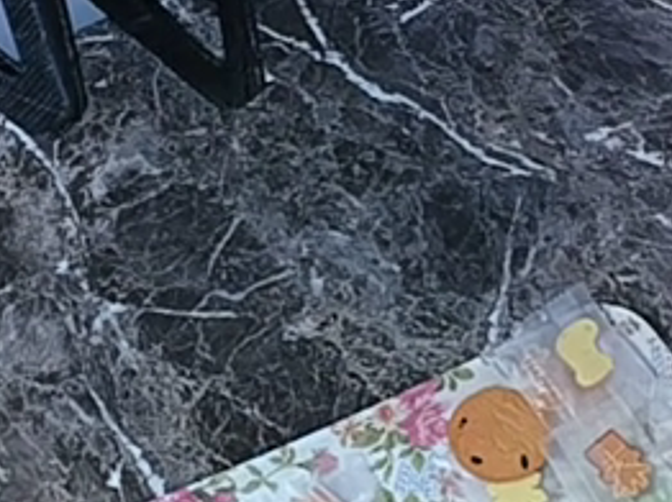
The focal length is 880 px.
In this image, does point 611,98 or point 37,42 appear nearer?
point 37,42

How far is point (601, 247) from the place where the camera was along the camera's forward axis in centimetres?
40.1

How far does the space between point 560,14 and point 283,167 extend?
0.20 meters

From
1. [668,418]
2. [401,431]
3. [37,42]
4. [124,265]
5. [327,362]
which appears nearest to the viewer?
[37,42]

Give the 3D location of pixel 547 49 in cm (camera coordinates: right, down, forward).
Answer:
(12.2, -11.5, 48.7)

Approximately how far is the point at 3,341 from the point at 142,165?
0.410ft

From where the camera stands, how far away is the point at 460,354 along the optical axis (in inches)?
14.90

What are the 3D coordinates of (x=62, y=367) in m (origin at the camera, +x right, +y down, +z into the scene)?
(-0.128, 0.056, 0.398)

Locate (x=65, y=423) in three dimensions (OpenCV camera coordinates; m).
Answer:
(-0.122, 0.079, 0.381)

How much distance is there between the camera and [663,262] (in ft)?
1.28

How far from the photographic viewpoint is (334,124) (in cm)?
47.3

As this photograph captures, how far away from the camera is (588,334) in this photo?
34.8cm

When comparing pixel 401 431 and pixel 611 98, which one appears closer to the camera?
pixel 401 431

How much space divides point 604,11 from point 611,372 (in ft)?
0.85

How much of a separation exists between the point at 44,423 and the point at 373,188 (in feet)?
0.65

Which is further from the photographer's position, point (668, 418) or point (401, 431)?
point (401, 431)

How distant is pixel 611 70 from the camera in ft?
1.54

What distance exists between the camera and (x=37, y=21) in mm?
178

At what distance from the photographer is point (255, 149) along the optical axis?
469mm

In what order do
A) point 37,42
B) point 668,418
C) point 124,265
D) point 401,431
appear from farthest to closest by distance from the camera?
point 124,265 > point 401,431 > point 668,418 > point 37,42

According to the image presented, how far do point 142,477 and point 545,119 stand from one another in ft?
0.89

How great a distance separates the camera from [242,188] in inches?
17.79

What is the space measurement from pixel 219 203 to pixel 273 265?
51mm
